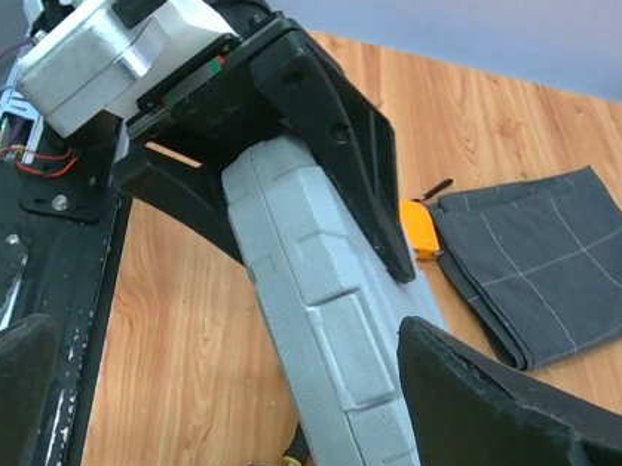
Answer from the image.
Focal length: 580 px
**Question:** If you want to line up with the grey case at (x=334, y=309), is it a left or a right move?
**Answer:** right

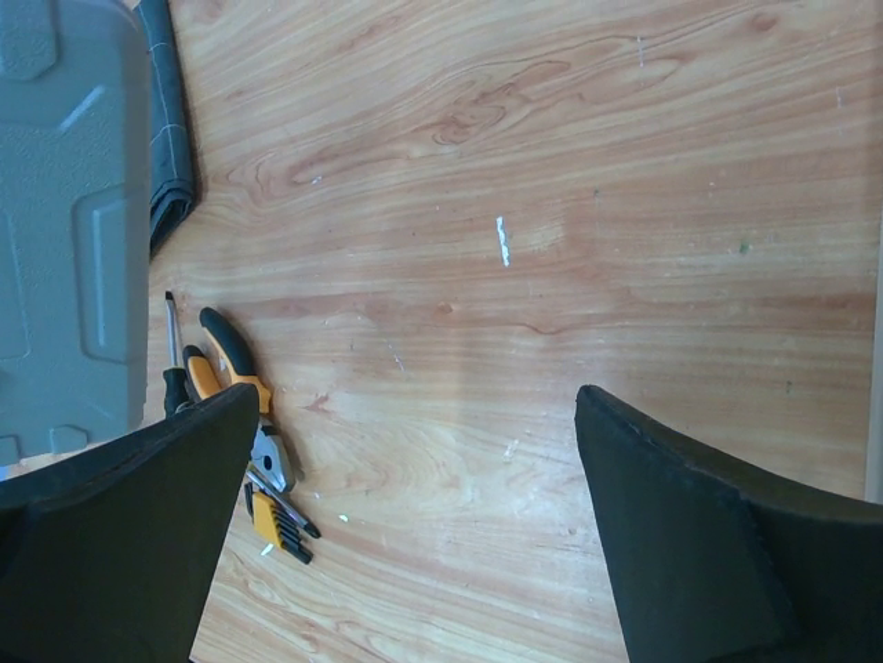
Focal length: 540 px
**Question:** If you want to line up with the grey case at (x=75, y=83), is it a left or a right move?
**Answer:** left

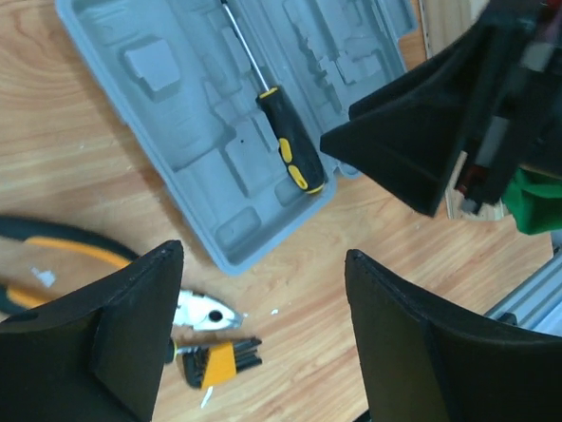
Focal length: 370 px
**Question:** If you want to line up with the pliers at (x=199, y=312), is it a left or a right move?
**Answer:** left

